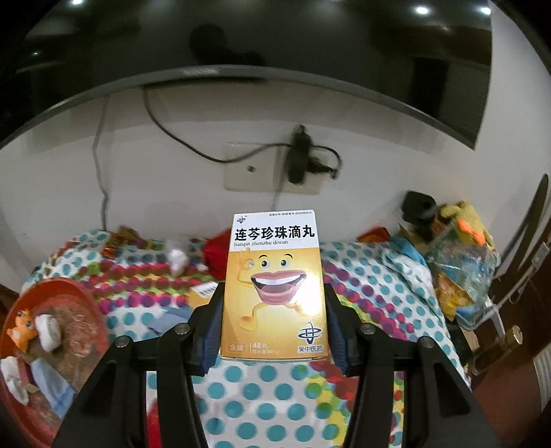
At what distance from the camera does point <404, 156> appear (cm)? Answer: ~35.1 cm
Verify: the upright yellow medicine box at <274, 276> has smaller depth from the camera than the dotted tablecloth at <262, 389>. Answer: yep
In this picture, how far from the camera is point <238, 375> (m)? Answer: ~0.231 m
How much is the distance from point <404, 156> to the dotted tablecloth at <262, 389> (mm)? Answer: ~471 mm
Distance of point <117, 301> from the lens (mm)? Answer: ~275 mm
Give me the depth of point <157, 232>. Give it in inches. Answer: ~15.7 in
